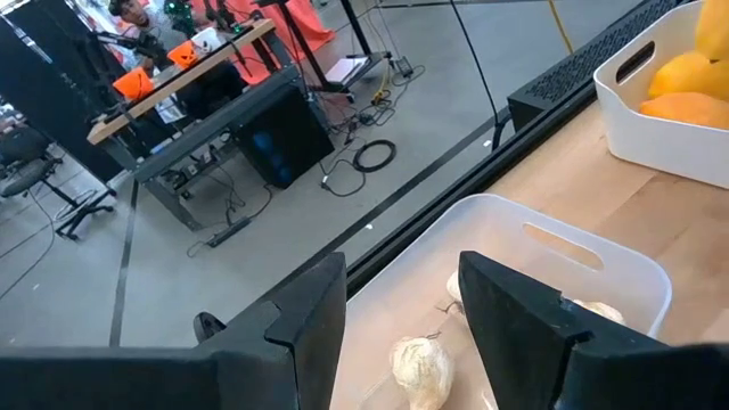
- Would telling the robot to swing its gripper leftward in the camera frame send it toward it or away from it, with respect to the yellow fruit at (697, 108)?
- Away from it
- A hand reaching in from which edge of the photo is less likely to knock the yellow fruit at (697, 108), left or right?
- Left
